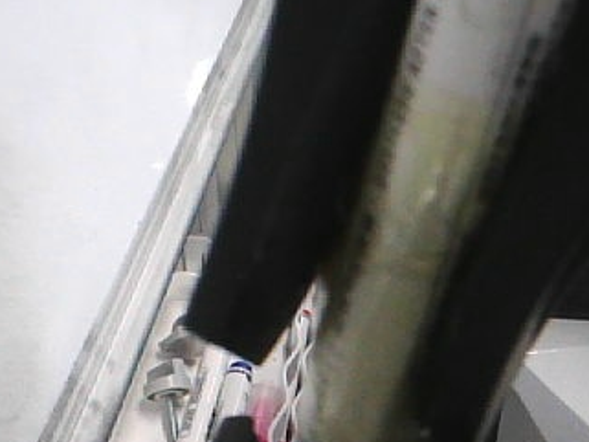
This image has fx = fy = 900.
Query: the depth at pixel (340,365)?
Result: approx. 94 millimetres
Query: How far away does pixel (487,265) sit from the point where this was shot?
Result: approx. 85 millimetres
Query: Estimate depth: pixel (298,154).
Result: approx. 89 millimetres
Query: From this vantage point, how far off is pixel (0,35)?
Result: approx. 335 millimetres
Query: How far does pixel (32,316) lie from the point of view of this shot?
Result: approx. 294 millimetres
